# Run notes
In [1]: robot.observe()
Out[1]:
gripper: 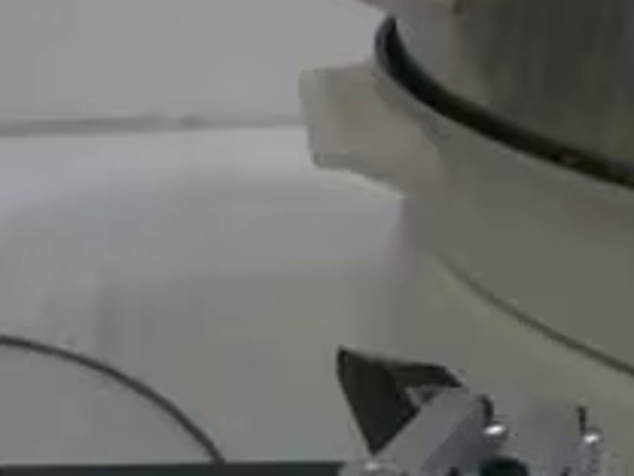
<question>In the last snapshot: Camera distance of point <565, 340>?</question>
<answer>31.7 centimeters</answer>
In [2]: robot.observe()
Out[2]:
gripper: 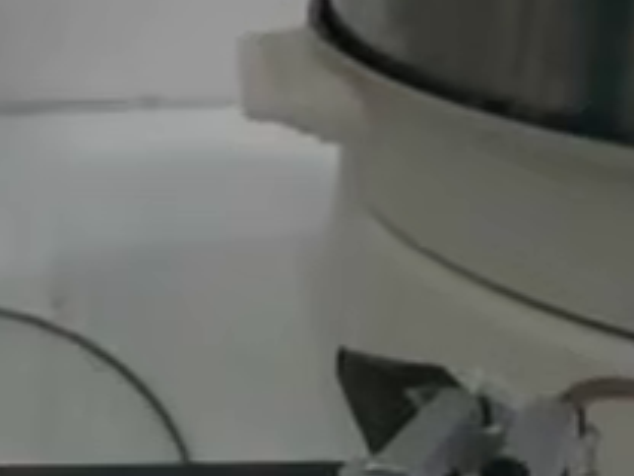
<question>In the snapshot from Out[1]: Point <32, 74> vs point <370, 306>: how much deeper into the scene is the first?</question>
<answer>16.0 centimeters</answer>
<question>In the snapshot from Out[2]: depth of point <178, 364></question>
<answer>43.3 centimeters</answer>
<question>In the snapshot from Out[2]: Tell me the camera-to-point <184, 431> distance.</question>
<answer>39.4 centimeters</answer>
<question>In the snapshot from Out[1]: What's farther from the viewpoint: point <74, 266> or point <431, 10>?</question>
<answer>point <74, 266></answer>
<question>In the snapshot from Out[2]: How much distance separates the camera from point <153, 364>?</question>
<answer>43.1 centimeters</answer>
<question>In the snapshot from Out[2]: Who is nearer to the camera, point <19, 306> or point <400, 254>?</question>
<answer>point <400, 254></answer>
